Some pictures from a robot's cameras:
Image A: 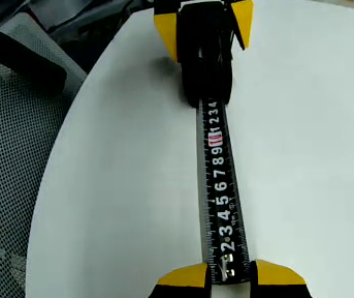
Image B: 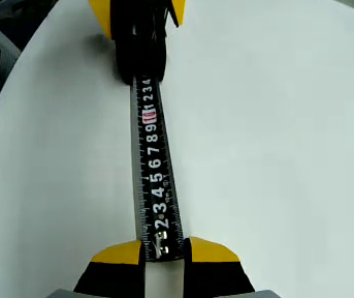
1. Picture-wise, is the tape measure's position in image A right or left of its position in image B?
right
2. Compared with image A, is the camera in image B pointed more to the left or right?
right
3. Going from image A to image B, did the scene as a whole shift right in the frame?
no
